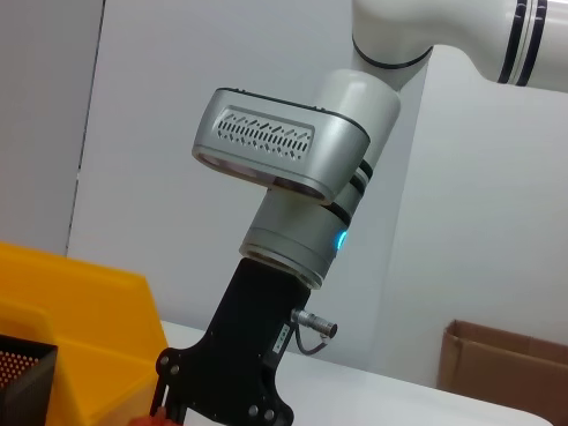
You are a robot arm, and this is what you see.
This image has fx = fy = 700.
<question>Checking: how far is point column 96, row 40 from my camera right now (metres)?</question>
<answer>Point column 96, row 40 sits about 0.87 m away.</answer>
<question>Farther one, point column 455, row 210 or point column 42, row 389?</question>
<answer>Farther: point column 455, row 210</answer>
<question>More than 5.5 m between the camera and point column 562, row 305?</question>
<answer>No.</answer>
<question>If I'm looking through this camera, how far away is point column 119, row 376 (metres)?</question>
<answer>About 0.52 m.</answer>
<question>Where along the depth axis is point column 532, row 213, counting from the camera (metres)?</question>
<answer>2.67 m.</answer>
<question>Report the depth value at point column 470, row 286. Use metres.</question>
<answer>Roughly 2.71 m.</answer>
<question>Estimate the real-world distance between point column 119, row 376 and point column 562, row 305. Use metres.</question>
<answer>I get 2.47 m.</answer>
